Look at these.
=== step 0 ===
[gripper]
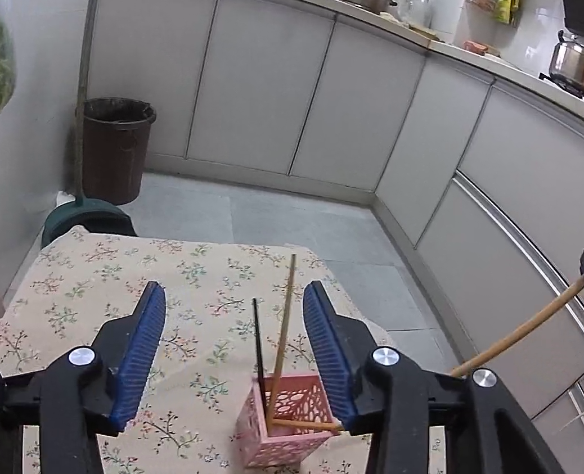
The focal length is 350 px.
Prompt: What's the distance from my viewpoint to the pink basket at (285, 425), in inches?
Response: 12.8 inches or so.

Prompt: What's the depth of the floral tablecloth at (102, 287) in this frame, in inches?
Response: 17.4 inches.

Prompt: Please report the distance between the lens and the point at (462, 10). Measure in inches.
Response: It's roughly 49.2 inches from the lens.

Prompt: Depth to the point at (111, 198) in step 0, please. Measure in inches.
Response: About 38.9 inches.

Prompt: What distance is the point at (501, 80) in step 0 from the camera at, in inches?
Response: About 32.3 inches from the camera.

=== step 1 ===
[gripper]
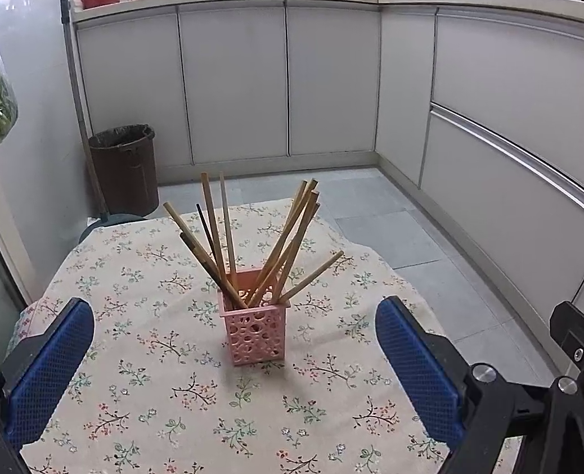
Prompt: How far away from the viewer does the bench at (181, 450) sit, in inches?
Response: Depth: 12.4 inches.

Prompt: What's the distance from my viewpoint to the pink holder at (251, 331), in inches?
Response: That's 15.4 inches.

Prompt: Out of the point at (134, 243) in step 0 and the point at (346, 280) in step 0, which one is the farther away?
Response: The point at (346, 280) in step 0, by depth.

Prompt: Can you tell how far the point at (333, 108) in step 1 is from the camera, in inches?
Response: The point at (333, 108) in step 1 sits about 54.2 inches away.

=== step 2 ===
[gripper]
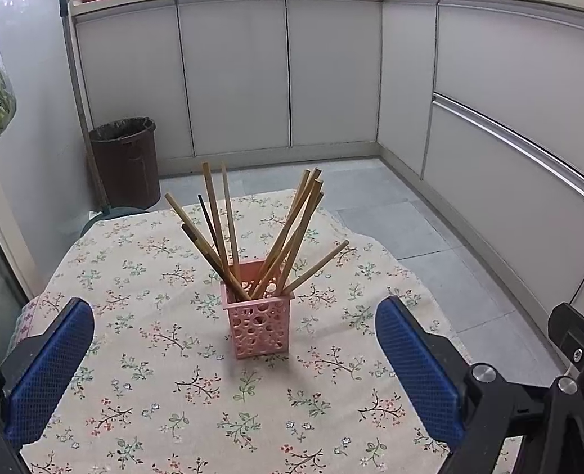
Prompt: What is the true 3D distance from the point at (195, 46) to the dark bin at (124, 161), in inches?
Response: Roughly 19.8 inches in a straight line.

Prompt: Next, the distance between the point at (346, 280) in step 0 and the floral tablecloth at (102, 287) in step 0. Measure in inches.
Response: It comes to 31.3 inches.

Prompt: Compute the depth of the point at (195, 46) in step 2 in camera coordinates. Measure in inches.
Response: Close to 43.4 inches.

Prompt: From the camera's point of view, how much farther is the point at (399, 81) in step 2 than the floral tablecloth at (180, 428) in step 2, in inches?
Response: 34.4 inches.

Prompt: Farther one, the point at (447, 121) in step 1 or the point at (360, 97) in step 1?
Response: The point at (360, 97) in step 1, I'd say.

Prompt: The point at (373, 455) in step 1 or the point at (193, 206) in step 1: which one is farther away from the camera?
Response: The point at (193, 206) in step 1 is further away.

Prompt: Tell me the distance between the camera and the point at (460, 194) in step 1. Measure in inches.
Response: About 39.0 inches from the camera.

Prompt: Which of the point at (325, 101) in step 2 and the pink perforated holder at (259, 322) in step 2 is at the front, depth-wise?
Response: The pink perforated holder at (259, 322) in step 2 is nearer the lens.

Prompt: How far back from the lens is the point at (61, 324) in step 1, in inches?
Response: 3.4 inches or so.

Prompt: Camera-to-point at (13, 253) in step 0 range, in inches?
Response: It's about 24.8 inches away.

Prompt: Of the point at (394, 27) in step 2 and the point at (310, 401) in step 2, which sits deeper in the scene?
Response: It's the point at (394, 27) in step 2.

